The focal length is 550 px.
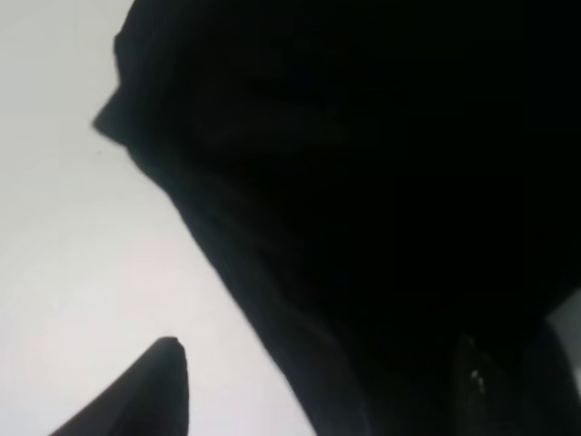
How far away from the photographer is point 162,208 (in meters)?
0.207

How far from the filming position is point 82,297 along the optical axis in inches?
9.08

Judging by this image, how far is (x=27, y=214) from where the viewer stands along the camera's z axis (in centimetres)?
22.8

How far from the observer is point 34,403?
0.256 metres

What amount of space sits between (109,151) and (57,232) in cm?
4.5

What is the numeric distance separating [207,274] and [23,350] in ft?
0.344

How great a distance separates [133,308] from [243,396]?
56 mm

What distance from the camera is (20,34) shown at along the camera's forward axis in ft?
0.681

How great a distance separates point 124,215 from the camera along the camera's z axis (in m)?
0.214

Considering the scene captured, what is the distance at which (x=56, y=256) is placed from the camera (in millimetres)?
230

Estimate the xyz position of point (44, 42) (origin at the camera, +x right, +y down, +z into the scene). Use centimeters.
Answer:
(-9.0, -6.4, 20.5)

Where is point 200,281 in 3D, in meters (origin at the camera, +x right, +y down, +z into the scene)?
(-0.034, 0.025, 0.210)

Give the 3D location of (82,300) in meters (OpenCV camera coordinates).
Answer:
(-0.086, 0.035, 0.231)

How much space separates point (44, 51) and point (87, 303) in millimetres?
101

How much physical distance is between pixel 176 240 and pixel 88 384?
8.4 centimetres

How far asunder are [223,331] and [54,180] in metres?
0.090

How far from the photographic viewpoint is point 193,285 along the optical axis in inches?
8.33

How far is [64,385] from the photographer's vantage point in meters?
0.246
